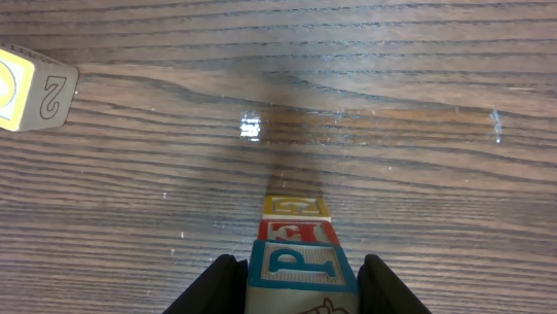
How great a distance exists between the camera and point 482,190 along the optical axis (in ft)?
0.56

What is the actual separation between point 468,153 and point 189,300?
6.13 inches

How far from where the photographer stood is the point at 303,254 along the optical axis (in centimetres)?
10.4

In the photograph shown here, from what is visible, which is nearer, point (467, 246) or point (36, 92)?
point (36, 92)

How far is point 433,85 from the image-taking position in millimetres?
162

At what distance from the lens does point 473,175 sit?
169 mm

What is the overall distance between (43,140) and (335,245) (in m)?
0.15

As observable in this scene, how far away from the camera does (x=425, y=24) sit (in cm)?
15.8

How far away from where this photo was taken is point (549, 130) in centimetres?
16.5

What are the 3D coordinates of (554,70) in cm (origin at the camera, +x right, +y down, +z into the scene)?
(13.8, -4.3, 16.0)

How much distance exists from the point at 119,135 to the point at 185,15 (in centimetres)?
6.7

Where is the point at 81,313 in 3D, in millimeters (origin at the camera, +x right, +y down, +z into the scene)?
(-107, 85, 184)

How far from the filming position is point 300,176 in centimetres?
17.0

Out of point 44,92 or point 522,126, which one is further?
point 522,126

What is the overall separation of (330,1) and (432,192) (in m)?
0.11

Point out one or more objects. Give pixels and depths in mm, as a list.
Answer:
- tower [302,285]: 87 mm

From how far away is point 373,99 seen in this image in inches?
6.44
